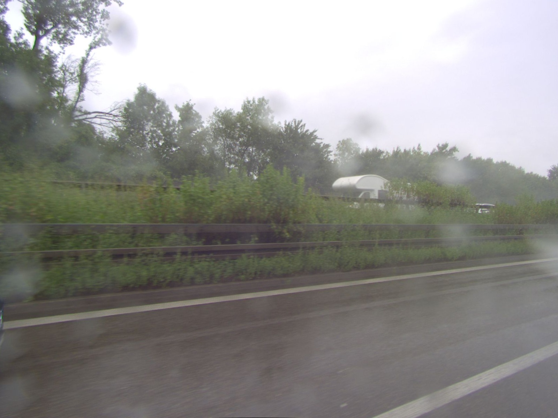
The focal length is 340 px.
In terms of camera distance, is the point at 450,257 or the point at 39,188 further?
the point at 450,257

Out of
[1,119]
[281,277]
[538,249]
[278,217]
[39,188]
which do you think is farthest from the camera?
[1,119]

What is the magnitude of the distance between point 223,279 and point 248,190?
2115 millimetres

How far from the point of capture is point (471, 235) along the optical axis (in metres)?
12.6

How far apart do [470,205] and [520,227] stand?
2.06 meters

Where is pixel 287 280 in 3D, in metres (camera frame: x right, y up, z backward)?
(0.18, -1.48, -7.45)

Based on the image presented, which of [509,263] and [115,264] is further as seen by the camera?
[509,263]

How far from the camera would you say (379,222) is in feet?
35.7

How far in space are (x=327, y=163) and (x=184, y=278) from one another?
110 ft

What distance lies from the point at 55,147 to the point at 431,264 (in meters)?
28.1

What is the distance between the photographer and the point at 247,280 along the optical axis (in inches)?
284

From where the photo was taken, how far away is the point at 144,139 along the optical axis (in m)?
31.0

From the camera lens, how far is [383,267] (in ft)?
31.0

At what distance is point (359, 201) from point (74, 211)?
8314mm

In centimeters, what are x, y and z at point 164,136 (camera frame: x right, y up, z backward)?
(-1029, 624, -3037)

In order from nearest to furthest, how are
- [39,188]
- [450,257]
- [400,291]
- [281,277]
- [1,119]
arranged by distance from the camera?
[39,188]
[281,277]
[400,291]
[450,257]
[1,119]

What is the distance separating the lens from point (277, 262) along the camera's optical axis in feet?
25.2

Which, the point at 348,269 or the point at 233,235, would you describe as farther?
the point at 348,269

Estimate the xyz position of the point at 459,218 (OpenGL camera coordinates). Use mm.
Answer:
(6661, -344, -13120)

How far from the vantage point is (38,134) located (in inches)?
1013

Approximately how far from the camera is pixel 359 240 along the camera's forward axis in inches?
369

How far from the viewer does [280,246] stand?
7.93m

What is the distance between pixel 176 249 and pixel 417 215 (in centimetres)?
881
